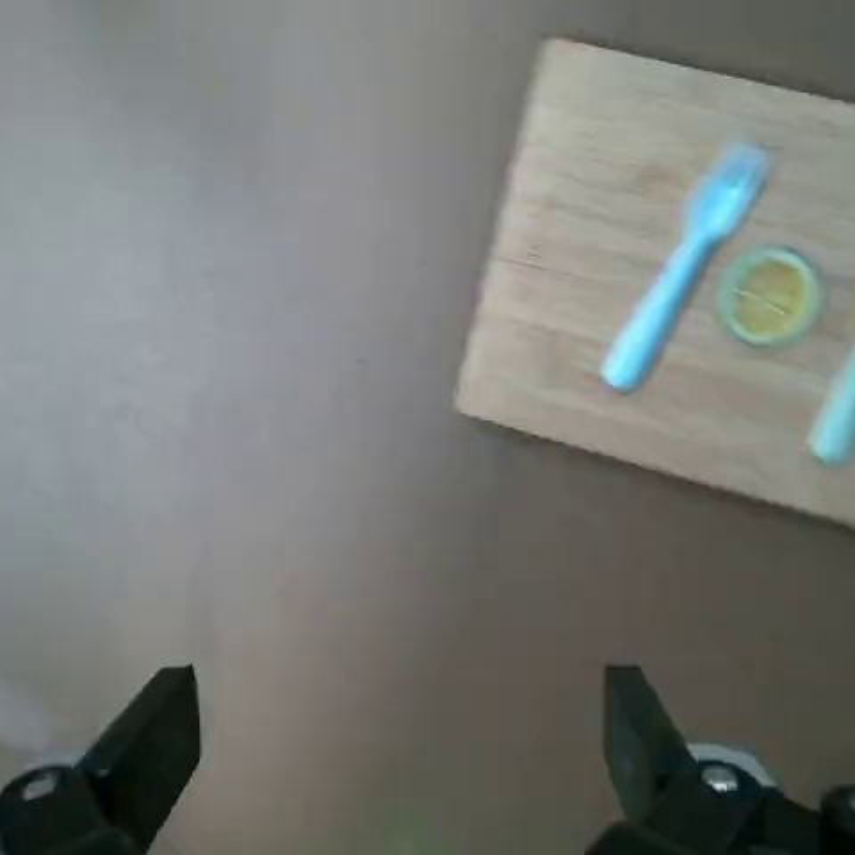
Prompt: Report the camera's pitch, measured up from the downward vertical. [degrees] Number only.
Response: 21

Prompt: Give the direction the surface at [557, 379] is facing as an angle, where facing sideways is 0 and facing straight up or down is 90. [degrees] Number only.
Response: 89

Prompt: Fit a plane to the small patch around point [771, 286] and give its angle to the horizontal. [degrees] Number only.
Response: 2

